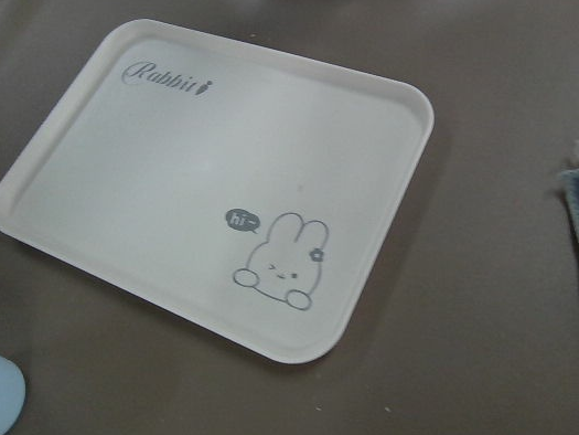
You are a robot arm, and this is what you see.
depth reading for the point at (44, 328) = 14.9 inches
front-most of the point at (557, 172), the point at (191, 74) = the point at (557, 172)
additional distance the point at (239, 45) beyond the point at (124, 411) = 3.7 inches
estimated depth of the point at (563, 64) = 14.5 inches
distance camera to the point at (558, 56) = 14.7 inches
